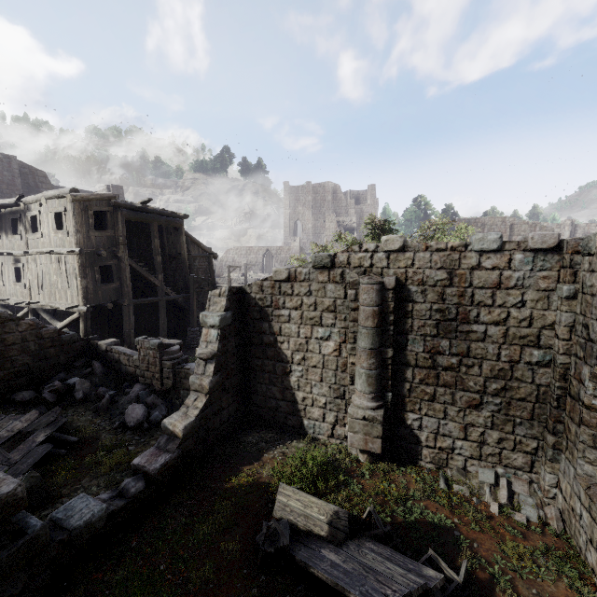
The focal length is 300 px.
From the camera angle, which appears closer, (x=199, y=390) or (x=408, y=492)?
(x=408, y=492)

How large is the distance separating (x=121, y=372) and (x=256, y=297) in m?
8.62

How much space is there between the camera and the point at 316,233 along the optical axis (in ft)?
219

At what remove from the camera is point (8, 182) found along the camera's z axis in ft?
76.6

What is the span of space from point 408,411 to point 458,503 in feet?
7.81

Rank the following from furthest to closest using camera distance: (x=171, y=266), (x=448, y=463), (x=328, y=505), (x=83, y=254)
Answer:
(x=171, y=266), (x=83, y=254), (x=448, y=463), (x=328, y=505)

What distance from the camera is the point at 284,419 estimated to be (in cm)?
1076

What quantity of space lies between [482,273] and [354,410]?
16.9ft

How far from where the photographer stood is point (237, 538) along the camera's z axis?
6.31 meters

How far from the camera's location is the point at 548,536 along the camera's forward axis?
6.61 metres

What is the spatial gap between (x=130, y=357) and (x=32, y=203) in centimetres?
1045

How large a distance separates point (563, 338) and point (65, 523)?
11.3 metres

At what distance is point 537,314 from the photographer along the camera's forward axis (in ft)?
24.1

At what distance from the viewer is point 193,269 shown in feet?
79.9

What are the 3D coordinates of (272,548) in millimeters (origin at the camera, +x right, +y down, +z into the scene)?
(-491, 4795, 5715)

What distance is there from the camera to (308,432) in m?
10.4

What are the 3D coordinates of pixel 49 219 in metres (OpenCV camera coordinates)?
(-12.86, -4.08, 15.45)

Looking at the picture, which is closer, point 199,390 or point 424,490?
point 424,490

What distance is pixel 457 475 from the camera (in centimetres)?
834

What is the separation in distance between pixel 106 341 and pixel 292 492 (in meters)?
12.2

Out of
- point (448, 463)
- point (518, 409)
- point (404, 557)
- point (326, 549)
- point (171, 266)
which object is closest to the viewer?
point (404, 557)

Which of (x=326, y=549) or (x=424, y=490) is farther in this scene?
(x=424, y=490)

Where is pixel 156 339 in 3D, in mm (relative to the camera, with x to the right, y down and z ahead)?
(-6508, 1856, 13656)
